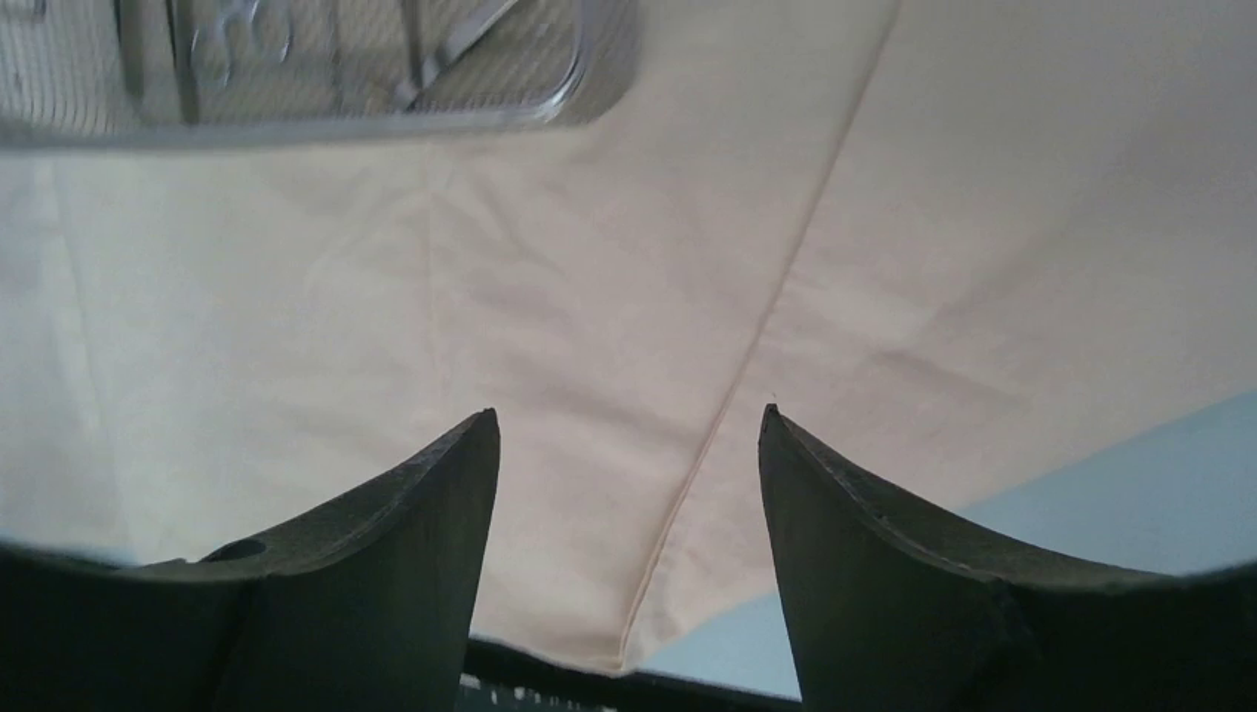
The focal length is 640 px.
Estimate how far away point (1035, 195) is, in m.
0.23
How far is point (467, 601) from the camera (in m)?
0.12
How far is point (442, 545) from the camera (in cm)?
10.5
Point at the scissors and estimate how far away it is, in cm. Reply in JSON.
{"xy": [206, 40], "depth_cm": 34.4}
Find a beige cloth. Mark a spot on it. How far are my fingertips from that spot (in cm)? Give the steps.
Where the fingertips would meet: at (627, 429), depth ≈ 14.9 cm
Beige cloth: at (276, 304), depth ≈ 36.0 cm
Ahead = object depth - fingertip depth = 36.0 - 14.9 = 21.1 cm
Right of the fingertips ≈ -20.1 cm
Down from the fingertips ≈ -4.6 cm
Total distance = sqrt(ahead^2 + right^2 + down^2) = sqrt(21.1^2 + (-20.1)^2 + (-4.6)^2) = 29.5 cm
